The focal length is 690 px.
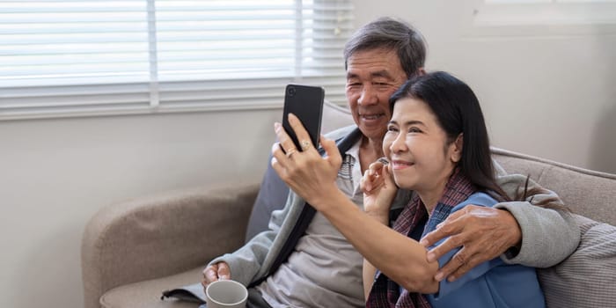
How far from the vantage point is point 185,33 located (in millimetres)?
2289

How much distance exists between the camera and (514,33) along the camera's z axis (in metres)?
2.64

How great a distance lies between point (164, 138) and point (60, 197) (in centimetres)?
38

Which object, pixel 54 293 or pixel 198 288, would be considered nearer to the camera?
pixel 198 288

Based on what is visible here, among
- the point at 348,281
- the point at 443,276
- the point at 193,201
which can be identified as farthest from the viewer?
the point at 193,201

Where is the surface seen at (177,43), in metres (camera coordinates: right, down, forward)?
(-0.43, -0.36, 2.27)

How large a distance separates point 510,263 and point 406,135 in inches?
12.5

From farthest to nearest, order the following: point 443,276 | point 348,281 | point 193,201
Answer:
point 193,201 > point 348,281 > point 443,276

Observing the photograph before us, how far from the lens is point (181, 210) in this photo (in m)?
2.09

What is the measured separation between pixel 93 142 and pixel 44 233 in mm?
343

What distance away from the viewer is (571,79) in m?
2.77

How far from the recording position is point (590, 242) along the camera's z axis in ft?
4.29

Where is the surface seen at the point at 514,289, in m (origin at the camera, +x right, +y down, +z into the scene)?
(0.39, 0.25, 1.29)

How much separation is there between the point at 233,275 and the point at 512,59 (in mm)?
1467

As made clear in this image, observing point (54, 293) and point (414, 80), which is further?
point (54, 293)

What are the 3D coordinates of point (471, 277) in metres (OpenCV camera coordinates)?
(0.30, 0.22, 1.25)

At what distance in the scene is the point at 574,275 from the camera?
4.22 ft

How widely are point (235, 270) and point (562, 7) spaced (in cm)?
175

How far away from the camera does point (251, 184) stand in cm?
225

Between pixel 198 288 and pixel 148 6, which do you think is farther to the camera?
pixel 148 6

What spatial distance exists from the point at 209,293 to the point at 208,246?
2.25 ft

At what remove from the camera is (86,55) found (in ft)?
7.22

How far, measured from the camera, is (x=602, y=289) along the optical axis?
1.24m
